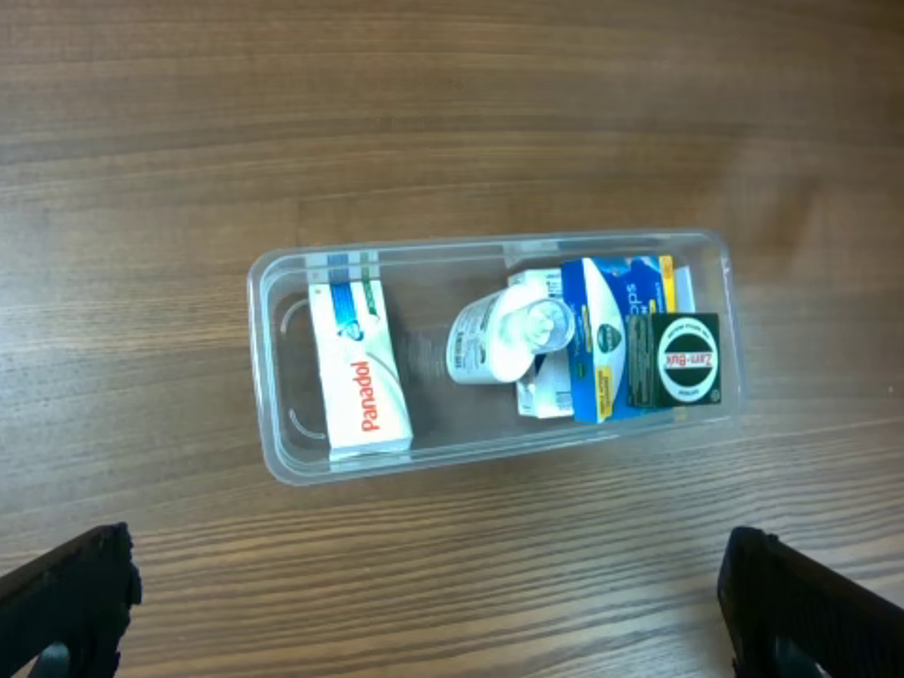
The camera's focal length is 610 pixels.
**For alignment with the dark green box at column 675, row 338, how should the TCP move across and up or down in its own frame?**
157 mm right; 100 mm down

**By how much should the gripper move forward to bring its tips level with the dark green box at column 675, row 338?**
285 mm

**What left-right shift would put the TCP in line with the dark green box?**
157 mm right

